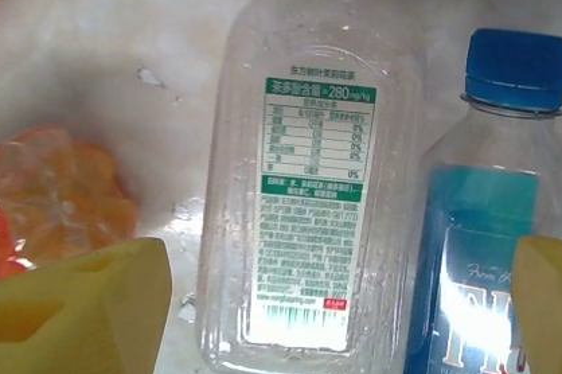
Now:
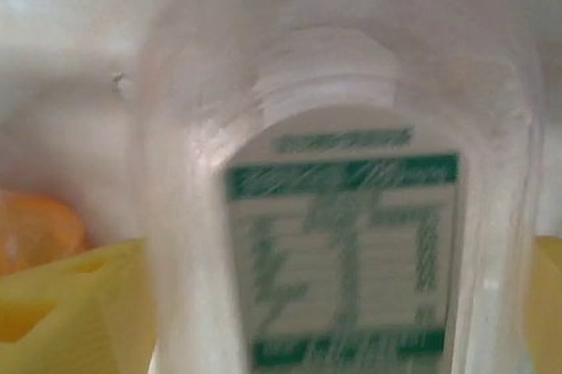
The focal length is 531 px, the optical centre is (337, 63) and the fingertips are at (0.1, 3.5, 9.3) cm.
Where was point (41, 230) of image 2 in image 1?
[90, 163]
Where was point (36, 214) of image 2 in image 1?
[88, 155]
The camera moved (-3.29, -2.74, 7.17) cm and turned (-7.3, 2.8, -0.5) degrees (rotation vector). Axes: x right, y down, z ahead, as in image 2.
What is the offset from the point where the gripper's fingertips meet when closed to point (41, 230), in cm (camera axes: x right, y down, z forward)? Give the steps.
In image 1: (90, 163)
Lens distortion: small
Without the rotation = (90, 163) rotated by (7.3, -2.8, 0.5) degrees = (61, 94)
Parallax in y = 94 - 230 = -136 px
Pixels from centre = 94 - 63 = 31 px
Depth = (focal length · move down - pixels from centre · move ahead) / parallax = (531 · (-2.74) - 31 · 7.17) / (-136) = (-1454.94 - 222.27) / (-136) = -1677.21 / (-136) = 12.3 cm
Right of the camera = (x - centre x) · depth / focal length = (41 - 337) · 12.3 / 531 = -6.9 cm
Down from the camera = (y - centre y) · depth / focal length = (230 - 63) · 12.3 / 531 = 3.9 cm
From the fingertips = (right, down, depth) - fingertips = (-6.9, 3.9, 12.3) - (0.1, 3.5, 9.3) = (-7.0, 0.4, 3.0) cm
Between the fingers? no
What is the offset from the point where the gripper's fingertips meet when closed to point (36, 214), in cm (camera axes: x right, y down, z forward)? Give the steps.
In image 1: (88, 155)
Lens distortion: small
Without the rotation = (88, 155) rotated by (7.3, -2.8, 0.5) degrees = (59, 86)
Parallax in y = 86 - 214 = -128 px
Pixels from centre = 86 - 63 = 23 px
Depth = (focal length · move down - pixels from centre · move ahead) / parallax = (531 · (-2.74) - 23 · 7.17) / (-128) = (-1454.94 - 164.91) / (-128) = -1619.85 / (-128) = 12.7 cm
Right of the camera = (x - centre x) · depth / focal length = (36 - 337) · 12.7 / 531 = -7.2 cm
Down from the camera = (y - centre y) · depth / focal length = (214 - 63) · 12.7 / 531 = 3.6 cm
From the fingertips = (right, down, depth) - fingertips = (-7.2, 3.6, 12.7) - (0.1, 3.5, 9.3) = (-7.3, 0.1, 3.4) cm
Between the fingers? no
